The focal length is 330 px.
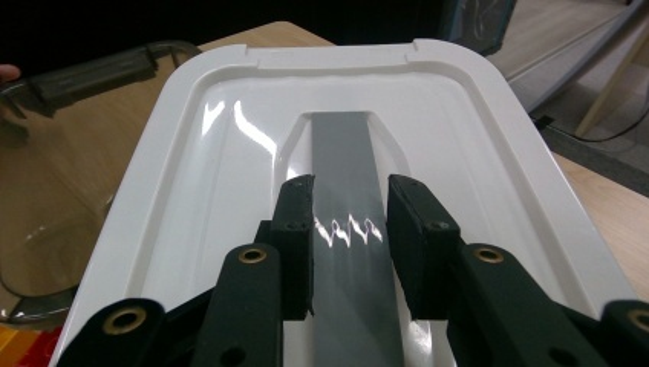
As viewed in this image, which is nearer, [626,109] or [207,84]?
[207,84]

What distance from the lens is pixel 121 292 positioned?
8.4 centimetres

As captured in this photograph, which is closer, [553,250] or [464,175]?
[553,250]

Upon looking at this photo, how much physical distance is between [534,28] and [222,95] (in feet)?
8.402

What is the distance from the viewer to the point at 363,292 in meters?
0.084

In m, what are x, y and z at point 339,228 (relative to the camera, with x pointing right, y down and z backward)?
(0.004, 0.013, -0.094)

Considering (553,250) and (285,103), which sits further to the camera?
(285,103)

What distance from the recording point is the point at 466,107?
0.491 ft

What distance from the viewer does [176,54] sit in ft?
1.010

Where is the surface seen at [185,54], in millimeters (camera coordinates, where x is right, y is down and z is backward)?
(-125, -118, -302)

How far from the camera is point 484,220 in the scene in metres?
0.101

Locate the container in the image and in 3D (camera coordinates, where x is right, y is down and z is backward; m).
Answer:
(52, 153), at (-0.240, -0.026, -0.293)

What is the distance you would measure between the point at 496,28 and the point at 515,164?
1924 mm

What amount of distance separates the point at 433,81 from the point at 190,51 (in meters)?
0.229

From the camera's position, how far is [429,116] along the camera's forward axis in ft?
0.470

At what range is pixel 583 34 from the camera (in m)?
2.007

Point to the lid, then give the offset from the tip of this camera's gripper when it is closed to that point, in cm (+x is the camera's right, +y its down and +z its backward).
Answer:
[213,167], offset (-4.9, -1.2, -0.9)

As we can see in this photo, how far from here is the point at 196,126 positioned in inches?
5.70

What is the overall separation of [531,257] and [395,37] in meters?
1.469
